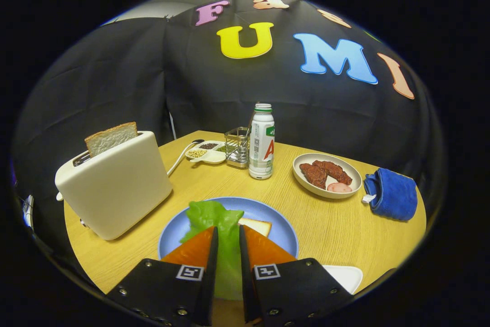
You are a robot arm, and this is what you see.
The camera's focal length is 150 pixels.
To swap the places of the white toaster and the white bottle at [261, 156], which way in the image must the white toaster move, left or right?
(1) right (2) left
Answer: (1)
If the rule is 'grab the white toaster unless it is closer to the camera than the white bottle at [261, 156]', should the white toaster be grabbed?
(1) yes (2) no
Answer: (2)
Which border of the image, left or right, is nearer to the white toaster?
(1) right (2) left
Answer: (2)
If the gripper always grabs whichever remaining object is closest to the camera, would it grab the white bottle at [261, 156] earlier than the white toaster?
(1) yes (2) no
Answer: (2)
